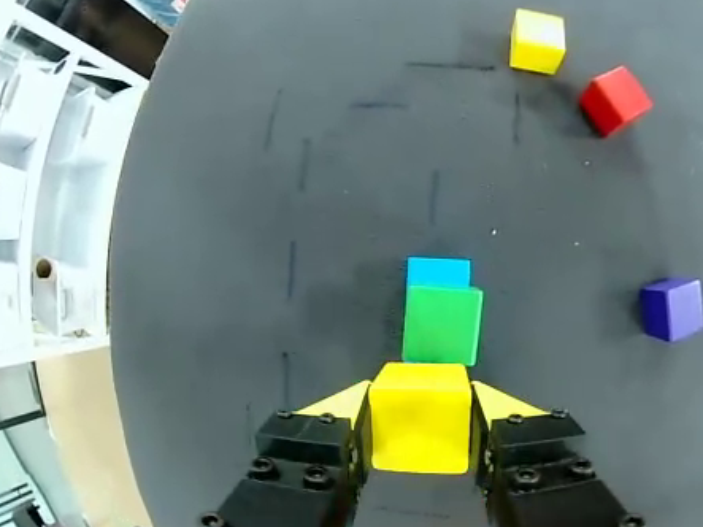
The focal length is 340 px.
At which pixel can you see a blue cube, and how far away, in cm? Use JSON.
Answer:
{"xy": [437, 273], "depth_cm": 15.5}

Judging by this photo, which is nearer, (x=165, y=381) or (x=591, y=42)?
(x=591, y=42)

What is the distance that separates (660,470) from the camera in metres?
0.128

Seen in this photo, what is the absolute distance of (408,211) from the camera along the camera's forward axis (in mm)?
188

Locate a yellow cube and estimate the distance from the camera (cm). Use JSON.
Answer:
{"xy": [421, 416], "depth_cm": 9.5}

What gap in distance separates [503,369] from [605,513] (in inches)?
5.53

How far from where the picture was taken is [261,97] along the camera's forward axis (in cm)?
22.2

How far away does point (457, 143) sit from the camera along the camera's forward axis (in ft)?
0.592

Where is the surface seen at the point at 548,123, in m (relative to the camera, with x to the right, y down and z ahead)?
(0.115, -0.087, 0.164)

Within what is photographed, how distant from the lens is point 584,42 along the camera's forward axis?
0.153 meters

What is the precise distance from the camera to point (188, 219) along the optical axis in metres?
0.237

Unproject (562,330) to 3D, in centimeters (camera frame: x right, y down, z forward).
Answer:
(11.8, 4.0, 16.0)

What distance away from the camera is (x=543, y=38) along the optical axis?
0.136m

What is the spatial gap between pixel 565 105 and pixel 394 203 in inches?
5.02

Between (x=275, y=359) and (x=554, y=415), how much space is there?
17.8 cm

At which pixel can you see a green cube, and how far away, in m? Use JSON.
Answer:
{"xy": [445, 324], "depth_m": 0.125}

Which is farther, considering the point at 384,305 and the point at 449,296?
the point at 384,305

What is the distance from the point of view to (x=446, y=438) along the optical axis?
0.307ft

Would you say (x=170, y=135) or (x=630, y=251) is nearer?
(x=630, y=251)

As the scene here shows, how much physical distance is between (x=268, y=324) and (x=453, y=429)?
14.8 cm
